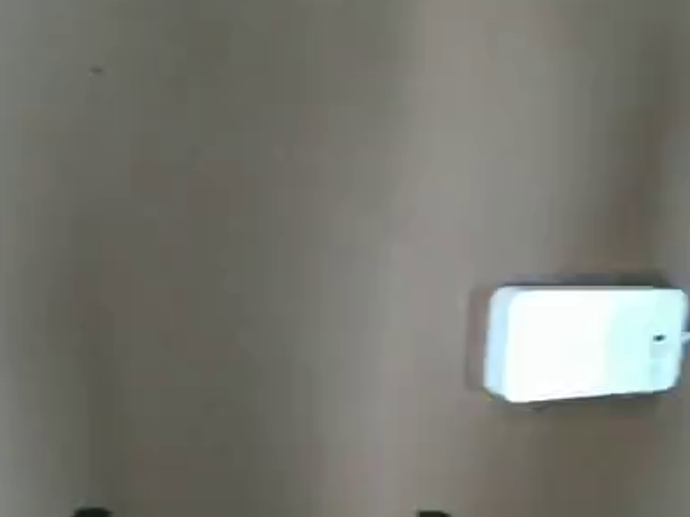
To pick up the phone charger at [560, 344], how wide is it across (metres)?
0.087m

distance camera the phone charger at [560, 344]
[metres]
0.528m

